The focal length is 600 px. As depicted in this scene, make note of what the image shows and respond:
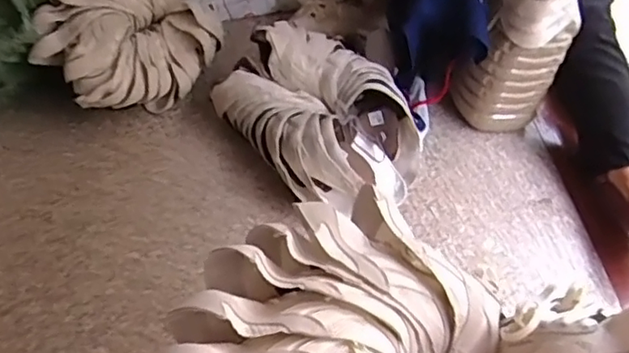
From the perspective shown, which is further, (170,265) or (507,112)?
(507,112)

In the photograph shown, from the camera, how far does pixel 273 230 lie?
0.582 m

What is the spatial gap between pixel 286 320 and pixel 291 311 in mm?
14

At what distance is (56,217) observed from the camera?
1073mm

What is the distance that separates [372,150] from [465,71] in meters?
0.318

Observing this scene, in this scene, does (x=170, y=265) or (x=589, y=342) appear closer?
(x=589, y=342)

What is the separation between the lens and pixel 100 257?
3.358 ft

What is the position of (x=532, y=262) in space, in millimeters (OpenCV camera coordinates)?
(405, 161, 1113)

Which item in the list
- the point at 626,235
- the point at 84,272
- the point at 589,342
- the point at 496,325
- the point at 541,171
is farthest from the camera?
the point at 541,171

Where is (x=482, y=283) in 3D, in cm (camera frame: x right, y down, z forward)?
(16.9, 10.8, 59.9)

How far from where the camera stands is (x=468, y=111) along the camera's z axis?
136.2 centimetres

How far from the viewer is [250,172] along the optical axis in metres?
1.192

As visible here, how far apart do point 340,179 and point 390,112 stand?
0.194 m

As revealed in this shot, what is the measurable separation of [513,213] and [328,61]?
0.481 meters

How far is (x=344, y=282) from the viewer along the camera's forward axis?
21.66 inches

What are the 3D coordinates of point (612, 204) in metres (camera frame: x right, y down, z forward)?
(0.604, 0.057, 1.213)

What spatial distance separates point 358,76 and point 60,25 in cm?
61.2

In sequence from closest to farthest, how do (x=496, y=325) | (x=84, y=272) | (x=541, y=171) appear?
(x=496, y=325) → (x=84, y=272) → (x=541, y=171)

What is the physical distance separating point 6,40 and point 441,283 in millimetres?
985

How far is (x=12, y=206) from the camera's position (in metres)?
1.072

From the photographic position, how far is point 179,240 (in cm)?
106.5

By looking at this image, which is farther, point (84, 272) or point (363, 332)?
point (84, 272)

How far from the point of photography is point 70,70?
3.750ft
